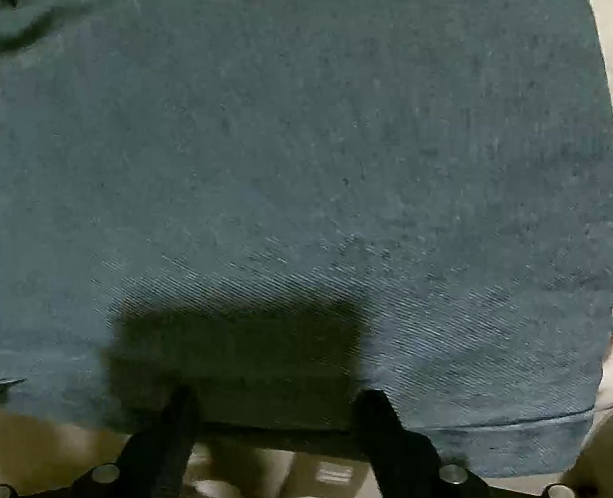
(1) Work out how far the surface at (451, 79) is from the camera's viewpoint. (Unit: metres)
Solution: It's 0.113 metres away.
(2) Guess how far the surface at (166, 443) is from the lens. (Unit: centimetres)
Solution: It's about 7.7 centimetres away.
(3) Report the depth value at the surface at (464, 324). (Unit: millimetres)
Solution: Somewhere near 112 millimetres.
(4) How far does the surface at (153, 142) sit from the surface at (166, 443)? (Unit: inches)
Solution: About 3.7 inches, straight-line.
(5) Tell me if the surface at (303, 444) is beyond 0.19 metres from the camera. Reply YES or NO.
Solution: NO
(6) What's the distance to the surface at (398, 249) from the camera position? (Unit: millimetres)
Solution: Somewhere near 114 millimetres.
